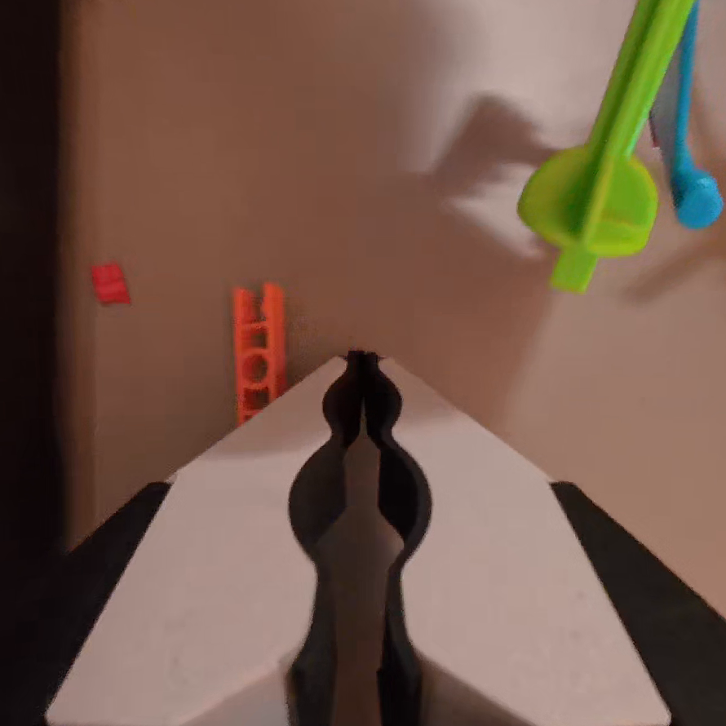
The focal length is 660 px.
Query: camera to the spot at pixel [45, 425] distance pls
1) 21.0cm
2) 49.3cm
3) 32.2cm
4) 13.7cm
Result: 4) 13.7cm
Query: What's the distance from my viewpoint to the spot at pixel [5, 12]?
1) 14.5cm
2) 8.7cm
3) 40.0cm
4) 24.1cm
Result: 1) 14.5cm
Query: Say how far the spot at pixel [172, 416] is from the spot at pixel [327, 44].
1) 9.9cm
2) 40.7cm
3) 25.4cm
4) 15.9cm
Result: 1) 9.9cm
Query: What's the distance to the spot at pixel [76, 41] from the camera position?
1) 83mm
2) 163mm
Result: 2) 163mm
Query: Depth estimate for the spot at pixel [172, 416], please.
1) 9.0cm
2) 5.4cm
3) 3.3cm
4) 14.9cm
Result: 4) 14.9cm
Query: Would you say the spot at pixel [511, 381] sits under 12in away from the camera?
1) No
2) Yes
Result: 2) Yes
